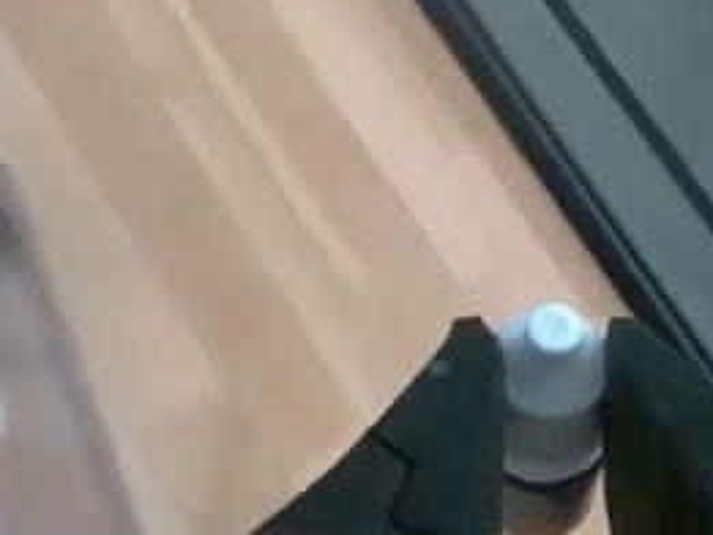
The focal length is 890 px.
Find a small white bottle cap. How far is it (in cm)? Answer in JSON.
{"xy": [550, 342], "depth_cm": 10.2}
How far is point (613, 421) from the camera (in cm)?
9.2
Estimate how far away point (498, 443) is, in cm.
7.3
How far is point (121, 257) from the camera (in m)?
0.396
